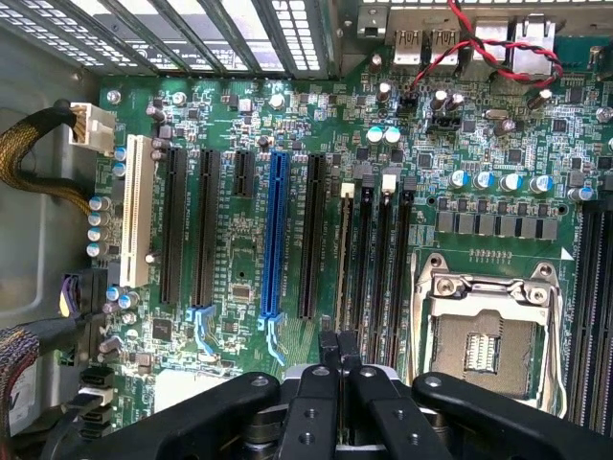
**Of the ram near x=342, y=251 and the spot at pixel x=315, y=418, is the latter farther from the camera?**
no

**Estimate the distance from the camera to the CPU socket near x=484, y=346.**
20.0 centimetres

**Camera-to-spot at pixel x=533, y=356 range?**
19.7 centimetres

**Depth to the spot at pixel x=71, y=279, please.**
20.4 centimetres

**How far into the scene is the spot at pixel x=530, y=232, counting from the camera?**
19.1 centimetres

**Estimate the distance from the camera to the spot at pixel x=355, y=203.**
20.7 centimetres

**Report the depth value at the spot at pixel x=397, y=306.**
20.4 centimetres

